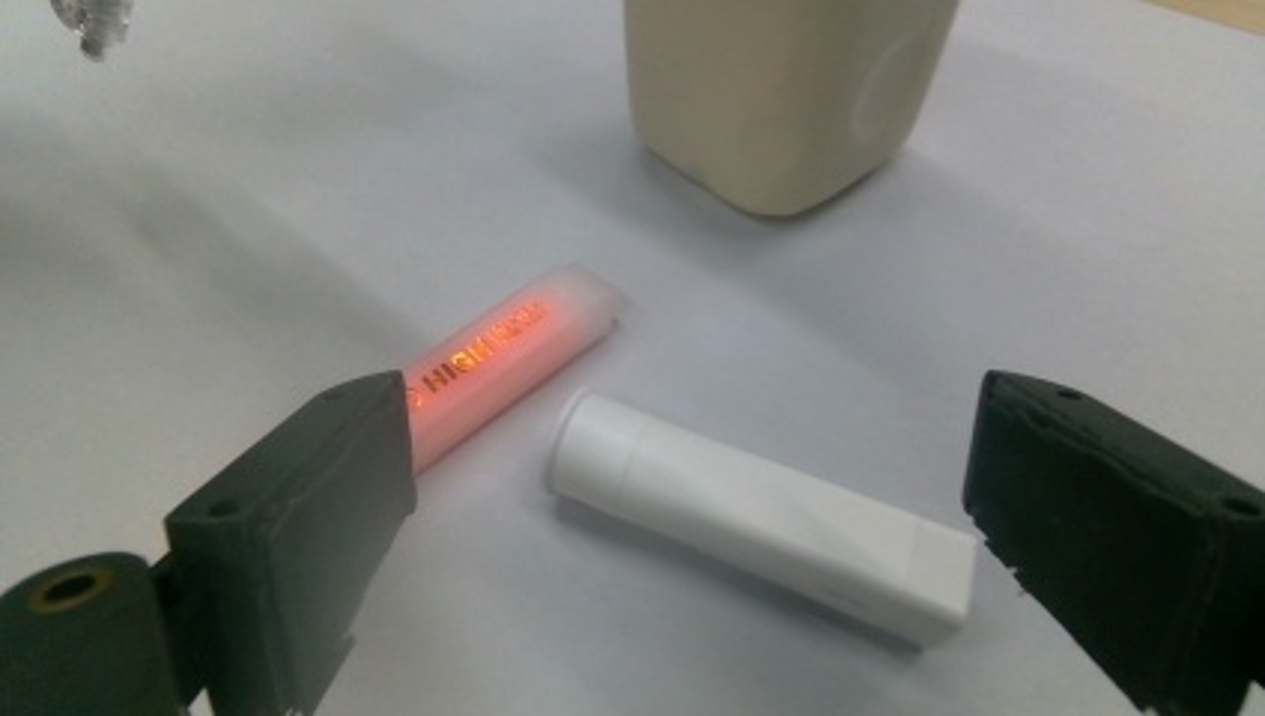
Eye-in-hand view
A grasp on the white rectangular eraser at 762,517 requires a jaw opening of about 2.3 cm.
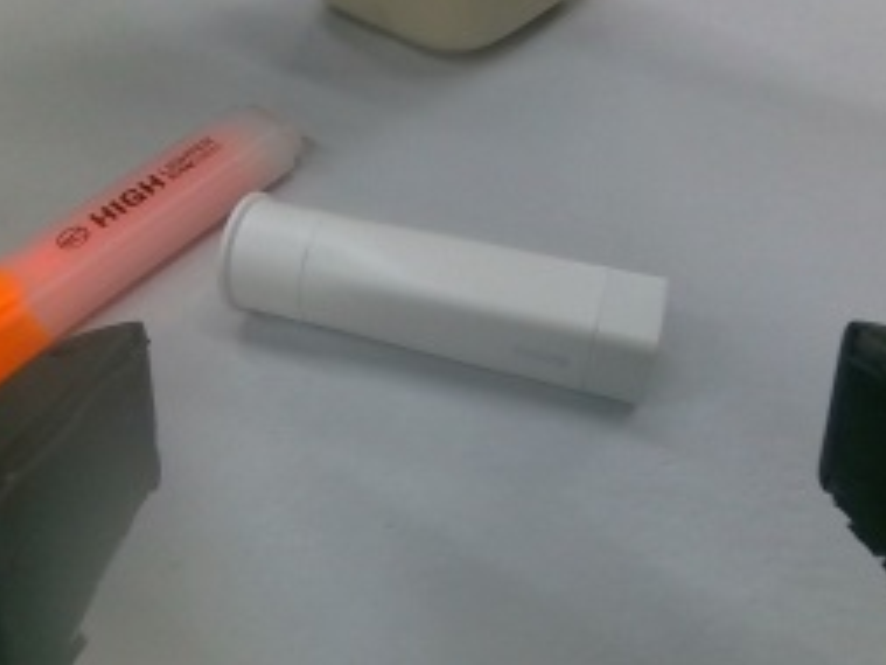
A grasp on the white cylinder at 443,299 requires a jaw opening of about 2.4 cm.
